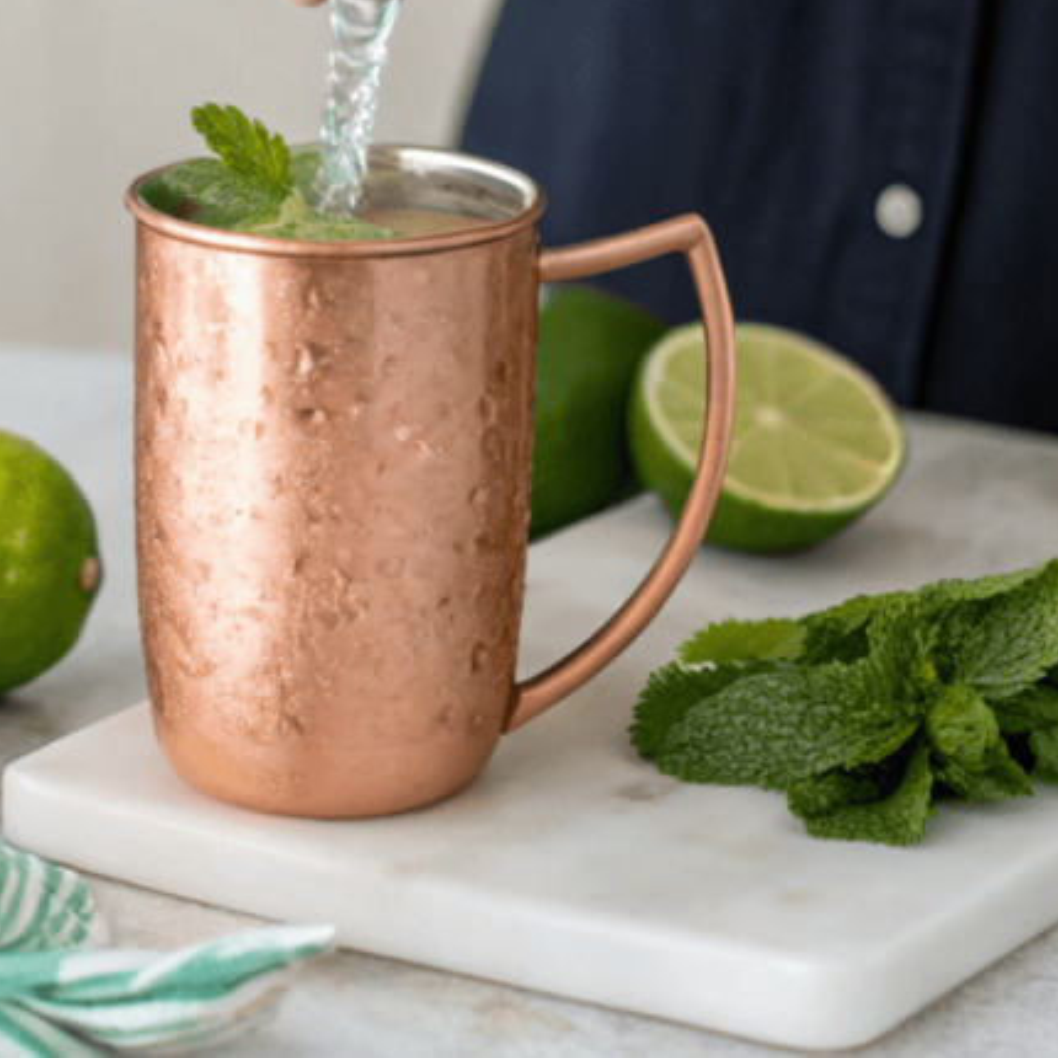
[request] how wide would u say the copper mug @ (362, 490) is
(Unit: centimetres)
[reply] ~11.2 centimetres.
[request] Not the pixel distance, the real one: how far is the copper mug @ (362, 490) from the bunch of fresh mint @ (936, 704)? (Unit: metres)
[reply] ~0.126 metres.
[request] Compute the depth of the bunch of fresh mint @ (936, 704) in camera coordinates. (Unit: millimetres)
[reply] ~809 millimetres.
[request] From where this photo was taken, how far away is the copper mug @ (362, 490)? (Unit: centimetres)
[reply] ~78.8 centimetres.
